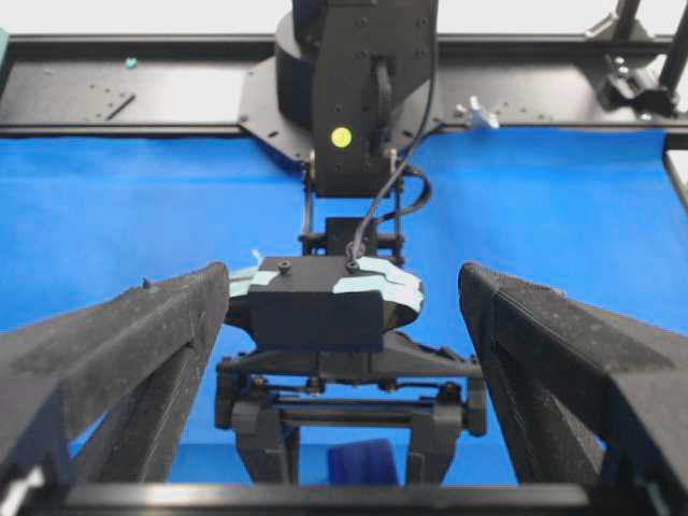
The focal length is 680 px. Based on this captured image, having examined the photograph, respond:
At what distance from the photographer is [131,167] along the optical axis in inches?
25.56

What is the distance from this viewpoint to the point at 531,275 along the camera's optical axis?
1.850 feet

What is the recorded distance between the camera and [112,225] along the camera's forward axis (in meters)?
0.60

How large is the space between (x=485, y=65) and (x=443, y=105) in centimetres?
9.4

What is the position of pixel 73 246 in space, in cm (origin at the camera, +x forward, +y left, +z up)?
(58.8, 22.2, 0.5)

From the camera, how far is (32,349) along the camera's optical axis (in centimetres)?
10.1

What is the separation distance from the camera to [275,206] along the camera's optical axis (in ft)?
2.02

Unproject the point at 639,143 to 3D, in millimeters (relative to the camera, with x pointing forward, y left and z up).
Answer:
(645, -291, 104)

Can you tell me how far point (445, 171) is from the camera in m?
0.64

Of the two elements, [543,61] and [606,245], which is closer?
[606,245]

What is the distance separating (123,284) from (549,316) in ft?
1.61

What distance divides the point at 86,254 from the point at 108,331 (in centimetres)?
50.2

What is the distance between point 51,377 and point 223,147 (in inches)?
22.92

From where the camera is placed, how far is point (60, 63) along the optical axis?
2.547 ft

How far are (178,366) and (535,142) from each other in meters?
0.57

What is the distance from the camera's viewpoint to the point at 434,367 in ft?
0.99

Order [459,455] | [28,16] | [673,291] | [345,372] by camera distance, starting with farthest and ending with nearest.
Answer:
[28,16] > [673,291] > [459,455] > [345,372]

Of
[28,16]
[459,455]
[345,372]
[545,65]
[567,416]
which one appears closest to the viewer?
[567,416]

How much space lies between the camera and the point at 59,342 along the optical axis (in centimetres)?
10.5

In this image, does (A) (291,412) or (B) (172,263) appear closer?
(A) (291,412)

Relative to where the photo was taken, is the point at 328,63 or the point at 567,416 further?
the point at 328,63

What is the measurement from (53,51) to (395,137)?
426mm

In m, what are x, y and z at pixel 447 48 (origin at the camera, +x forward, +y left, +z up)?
(0.778, -0.132, 0.232)
